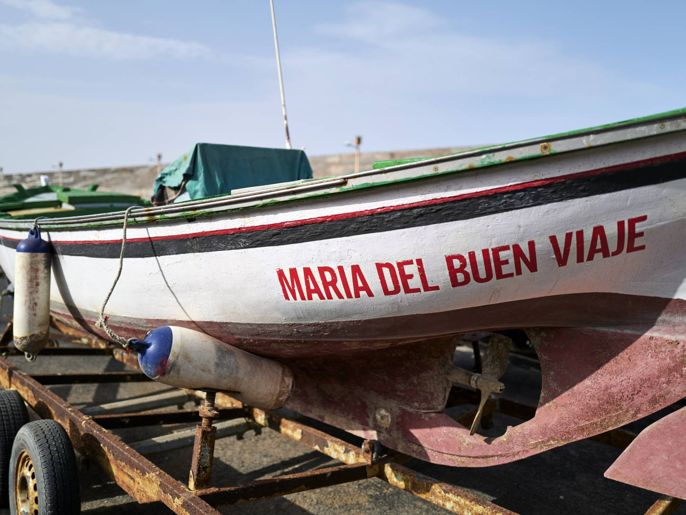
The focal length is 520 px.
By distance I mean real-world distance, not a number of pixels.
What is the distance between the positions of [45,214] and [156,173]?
809 inches

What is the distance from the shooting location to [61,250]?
3.38 m

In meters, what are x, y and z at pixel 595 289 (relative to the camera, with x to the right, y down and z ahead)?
(0.99, 0.12, 2.02)

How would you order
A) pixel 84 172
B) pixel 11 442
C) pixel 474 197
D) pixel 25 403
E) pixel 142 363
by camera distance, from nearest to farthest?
pixel 474 197, pixel 142 363, pixel 11 442, pixel 25 403, pixel 84 172

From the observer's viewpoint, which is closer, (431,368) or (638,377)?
(638,377)

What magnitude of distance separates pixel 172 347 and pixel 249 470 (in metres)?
1.45

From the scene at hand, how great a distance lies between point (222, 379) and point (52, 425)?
92cm

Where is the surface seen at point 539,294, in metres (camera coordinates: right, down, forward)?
(0.78, 0.15, 2.06)

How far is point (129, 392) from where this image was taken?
5.02 metres

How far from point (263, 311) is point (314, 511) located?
1.28 m

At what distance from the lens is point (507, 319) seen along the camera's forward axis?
2196mm

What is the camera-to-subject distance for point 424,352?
2620mm

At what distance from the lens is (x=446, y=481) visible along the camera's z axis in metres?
3.30

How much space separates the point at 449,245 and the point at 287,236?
69cm

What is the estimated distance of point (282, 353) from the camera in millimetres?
2686

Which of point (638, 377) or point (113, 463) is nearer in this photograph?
point (638, 377)

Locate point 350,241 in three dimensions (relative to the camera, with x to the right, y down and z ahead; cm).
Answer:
(3, -6, 208)

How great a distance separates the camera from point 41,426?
2.60 m

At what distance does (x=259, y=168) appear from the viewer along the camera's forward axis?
402 centimetres

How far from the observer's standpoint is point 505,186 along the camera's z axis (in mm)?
1850

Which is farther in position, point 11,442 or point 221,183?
point 221,183

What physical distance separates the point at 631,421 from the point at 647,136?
110 centimetres

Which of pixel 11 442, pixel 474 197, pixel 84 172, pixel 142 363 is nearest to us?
pixel 474 197
